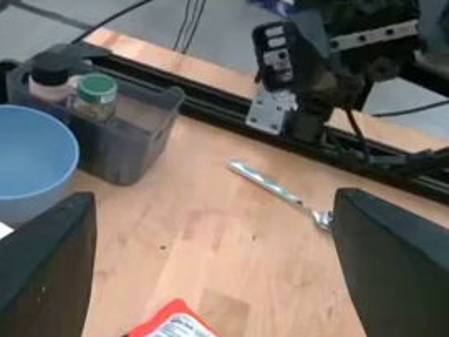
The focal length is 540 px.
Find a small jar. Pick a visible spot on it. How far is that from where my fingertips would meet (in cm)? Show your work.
Where the fingertips would meet: pixel (211, 207), depth ~ 11.0 cm
Small jar: pixel (96, 85), depth ~ 60.8 cm
Ahead = object depth - fingertip depth = 60.8 - 11.0 = 49.8 cm
Right of the fingertips ~ -8.3 cm
Down from the fingertips ~ -5.1 cm
Straight-line distance = sqrt(ahead**2 + right**2 + down**2) = sqrt(49.8**2 + (-8.3)**2 + (-5.1)**2) = 50.7 cm
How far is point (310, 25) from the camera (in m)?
0.394
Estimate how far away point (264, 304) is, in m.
0.535
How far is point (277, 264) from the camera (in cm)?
58.2
